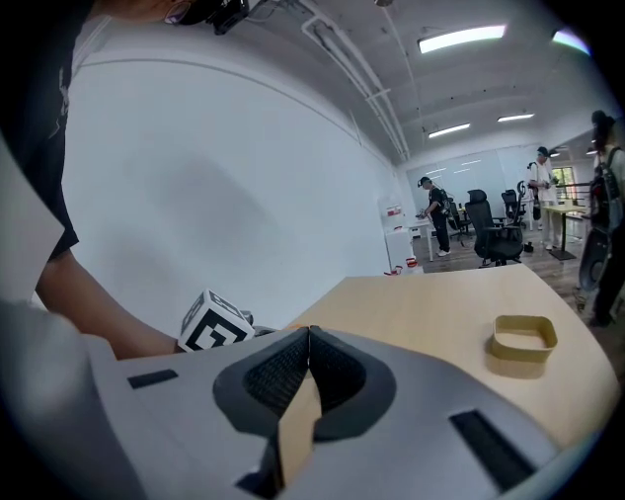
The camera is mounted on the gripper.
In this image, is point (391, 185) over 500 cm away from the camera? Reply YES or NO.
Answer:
NO
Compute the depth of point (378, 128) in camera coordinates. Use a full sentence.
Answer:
Seen from the camera, point (378, 128) lies at a depth of 287 cm.
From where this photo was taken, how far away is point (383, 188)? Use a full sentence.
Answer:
Seen from the camera, point (383, 188) lies at a depth of 220 cm.
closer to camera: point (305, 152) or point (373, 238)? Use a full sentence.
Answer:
When point (305, 152) and point (373, 238) are compared by distance to the camera, the closer is point (305, 152).
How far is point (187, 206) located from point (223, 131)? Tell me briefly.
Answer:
Between point (187, 206) and point (223, 131), the distance is 36 cm.
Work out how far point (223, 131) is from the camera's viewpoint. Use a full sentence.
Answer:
Seen from the camera, point (223, 131) lies at a depth of 46 cm.
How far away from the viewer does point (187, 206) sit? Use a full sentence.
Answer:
Seen from the camera, point (187, 206) lies at a depth of 37 cm.
